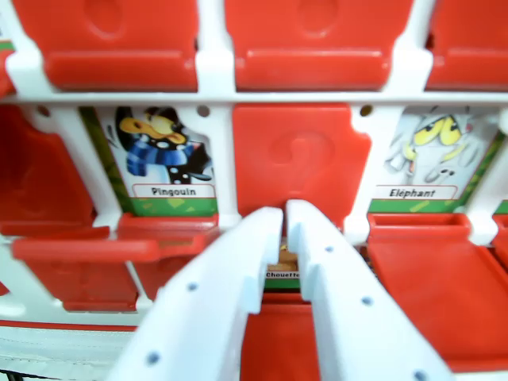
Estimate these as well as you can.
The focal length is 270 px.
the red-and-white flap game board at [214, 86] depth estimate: 0.048 meters
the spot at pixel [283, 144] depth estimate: 0.057 meters
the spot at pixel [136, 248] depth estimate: 0.066 meters
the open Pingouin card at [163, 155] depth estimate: 0.067 meters
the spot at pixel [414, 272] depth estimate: 0.062 meters
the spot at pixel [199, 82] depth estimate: 0.048 meters
